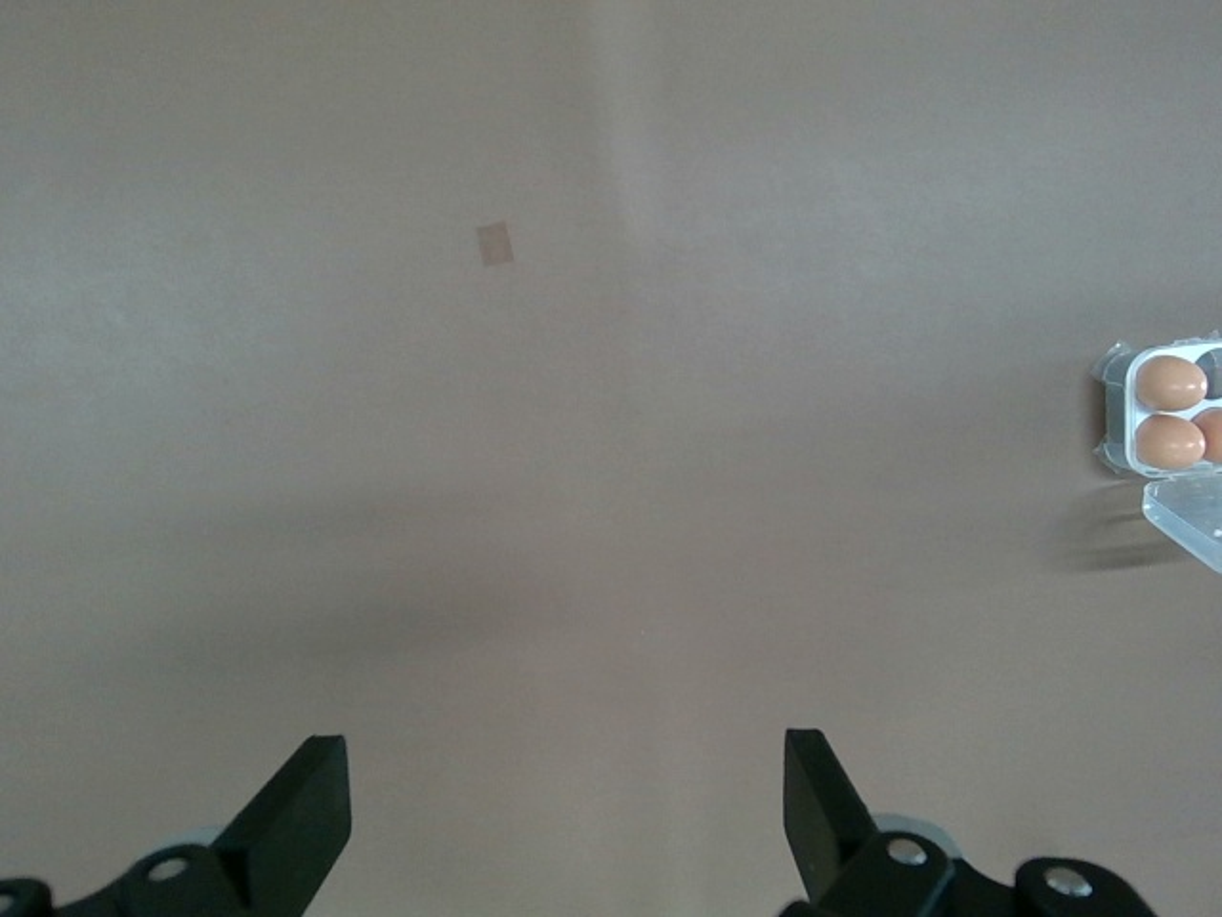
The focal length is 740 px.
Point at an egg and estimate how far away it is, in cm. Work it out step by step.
Location: (1173, 383)
Opposite edges: (1172, 356), (1172, 409)
Apparent span = 409 - 356 = 53 px
Actual span ~ 4.0 cm
Depth = focal length * actual span / apparent span = 740 * 4.0 / 53 = 55.8 cm
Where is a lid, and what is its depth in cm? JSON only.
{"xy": [1180, 505], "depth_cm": 55.8}
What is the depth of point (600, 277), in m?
0.560
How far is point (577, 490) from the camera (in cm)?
58.8
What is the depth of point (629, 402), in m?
0.577
